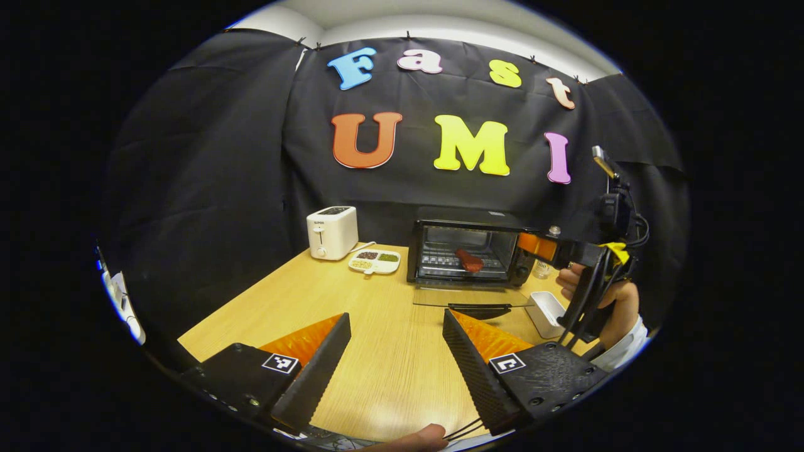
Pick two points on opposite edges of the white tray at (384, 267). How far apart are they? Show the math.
Actual span ≈ 15.2 cm
Edges: (350, 260), (399, 264)
Apparent span = √((399 - 350)² + (264 - 260)²) = 49 px
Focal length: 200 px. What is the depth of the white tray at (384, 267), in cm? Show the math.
Distance = focal length · actual span / apparent span = 200 · 15.2 / 49 = 62.0 cm
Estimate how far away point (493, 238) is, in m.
0.64
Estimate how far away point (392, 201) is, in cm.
80.8
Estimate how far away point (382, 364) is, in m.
0.26
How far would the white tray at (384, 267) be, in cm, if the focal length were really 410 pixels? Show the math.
Distance = focal length · actual span / apparent span = 410 · 15.2 / 49 = 127.2 cm
